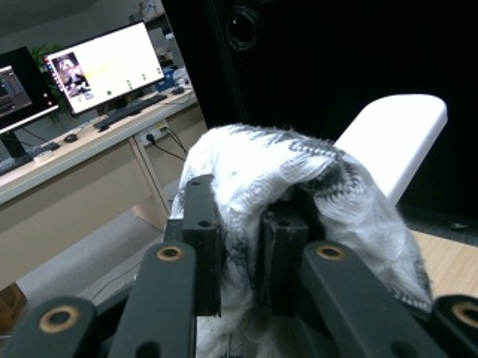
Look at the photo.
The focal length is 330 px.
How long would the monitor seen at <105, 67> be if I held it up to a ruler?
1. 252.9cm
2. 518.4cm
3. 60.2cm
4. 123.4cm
3
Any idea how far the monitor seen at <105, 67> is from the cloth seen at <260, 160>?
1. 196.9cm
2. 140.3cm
1
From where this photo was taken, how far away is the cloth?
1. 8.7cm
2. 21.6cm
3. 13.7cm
1
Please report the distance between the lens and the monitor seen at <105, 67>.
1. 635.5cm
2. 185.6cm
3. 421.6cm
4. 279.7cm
2
